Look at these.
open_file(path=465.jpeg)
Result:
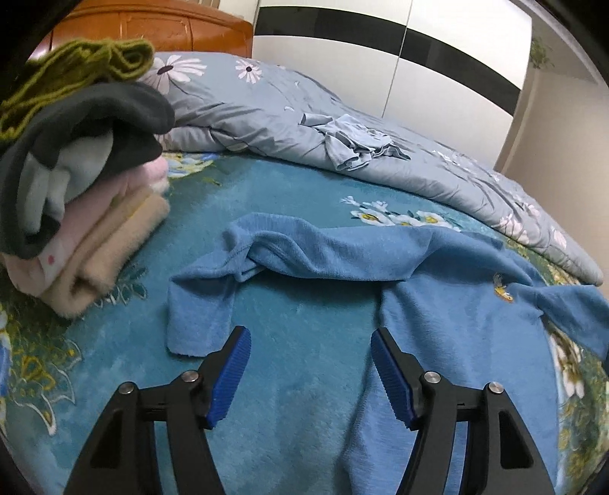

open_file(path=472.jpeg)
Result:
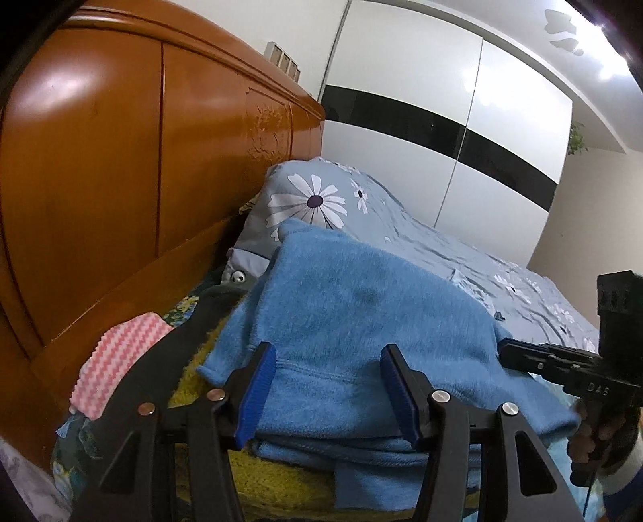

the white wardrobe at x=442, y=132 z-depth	140.3 cm
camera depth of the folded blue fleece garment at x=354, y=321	13.7 cm
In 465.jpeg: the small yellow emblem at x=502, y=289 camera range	26.6 cm
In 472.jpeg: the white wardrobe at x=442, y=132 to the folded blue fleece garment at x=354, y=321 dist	188.7 cm
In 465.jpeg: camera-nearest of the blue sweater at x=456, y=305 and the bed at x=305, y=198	The blue sweater
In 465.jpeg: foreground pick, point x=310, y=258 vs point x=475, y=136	Point x=310, y=258
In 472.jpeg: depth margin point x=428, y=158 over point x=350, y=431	143.3 cm
